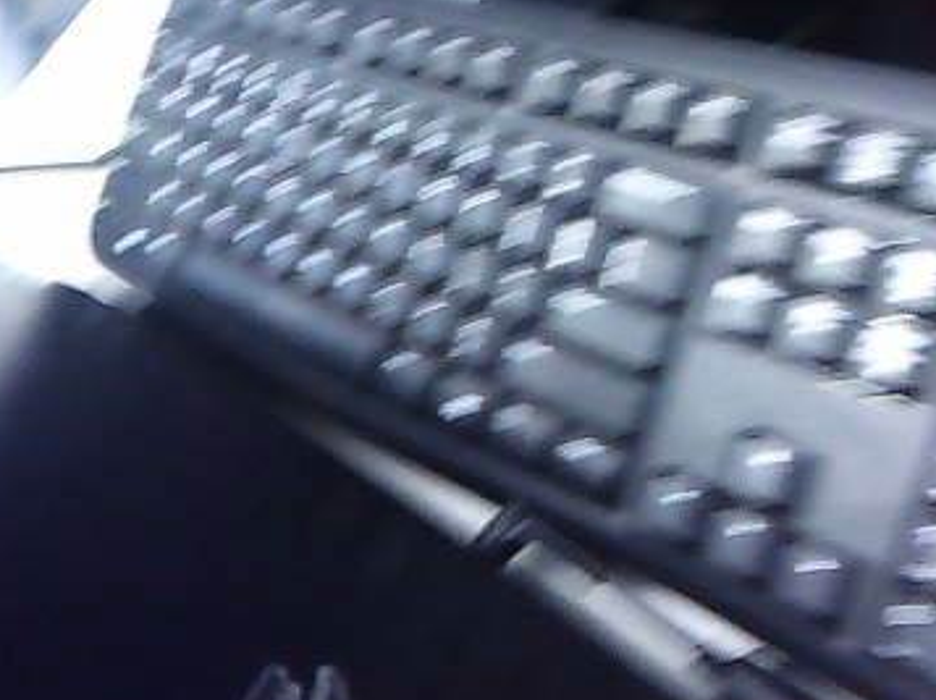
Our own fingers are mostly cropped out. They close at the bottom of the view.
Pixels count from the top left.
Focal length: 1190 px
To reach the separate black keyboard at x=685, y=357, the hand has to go right.
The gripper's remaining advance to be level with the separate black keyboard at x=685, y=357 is seventeen centimetres.
